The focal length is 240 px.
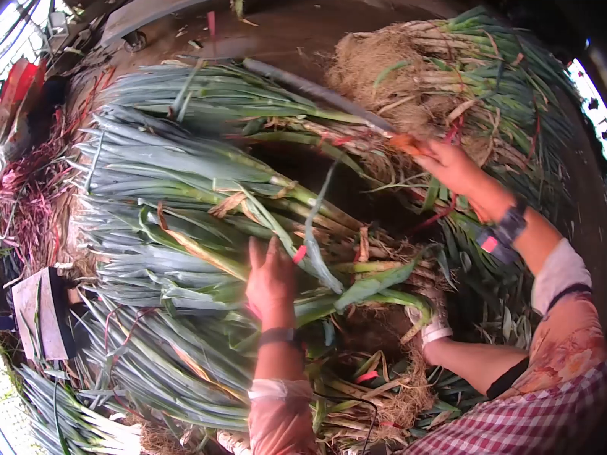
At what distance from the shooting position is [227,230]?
42.4 centimetres

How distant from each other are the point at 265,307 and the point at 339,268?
0.147m

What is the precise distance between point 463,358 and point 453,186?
40.7cm

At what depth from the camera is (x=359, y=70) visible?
55.6cm

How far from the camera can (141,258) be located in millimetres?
419

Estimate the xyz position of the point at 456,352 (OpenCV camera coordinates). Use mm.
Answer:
(378, 293, 422)

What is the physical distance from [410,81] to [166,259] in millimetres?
698

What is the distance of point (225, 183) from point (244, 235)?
0.348 feet

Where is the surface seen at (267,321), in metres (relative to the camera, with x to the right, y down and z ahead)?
(-0.057, 0.154, 0.362)

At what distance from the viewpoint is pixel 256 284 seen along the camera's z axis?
37.3cm

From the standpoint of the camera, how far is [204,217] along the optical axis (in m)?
0.405

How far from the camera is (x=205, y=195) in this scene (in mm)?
417

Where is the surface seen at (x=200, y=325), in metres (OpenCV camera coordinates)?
(-0.213, 0.205, 0.428)

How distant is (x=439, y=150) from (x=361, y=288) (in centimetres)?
26.0

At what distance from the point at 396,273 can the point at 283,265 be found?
0.197 metres

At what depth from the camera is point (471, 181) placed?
27.4cm

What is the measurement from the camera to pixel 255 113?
482 mm

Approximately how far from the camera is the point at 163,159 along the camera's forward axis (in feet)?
1.303
